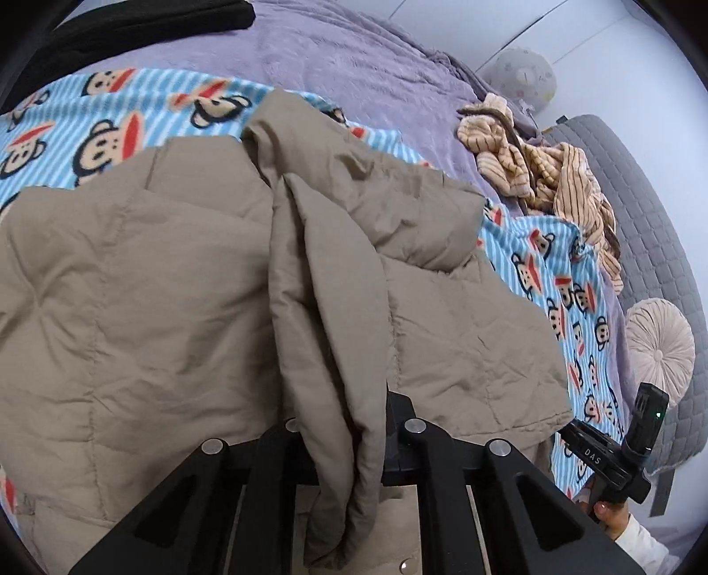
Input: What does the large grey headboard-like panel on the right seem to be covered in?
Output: It seems to be covered in quilted fabric.
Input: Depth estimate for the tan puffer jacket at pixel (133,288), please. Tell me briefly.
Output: About 92 millimetres from the camera.
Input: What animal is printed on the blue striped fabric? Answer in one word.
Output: Monkey
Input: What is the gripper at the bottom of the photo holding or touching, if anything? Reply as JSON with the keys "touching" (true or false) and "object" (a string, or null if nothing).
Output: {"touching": true, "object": "tan garment"}
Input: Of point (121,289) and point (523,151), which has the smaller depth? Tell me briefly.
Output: Point (121,289), it seems.
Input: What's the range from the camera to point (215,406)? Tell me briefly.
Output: Close to 102 millimetres.
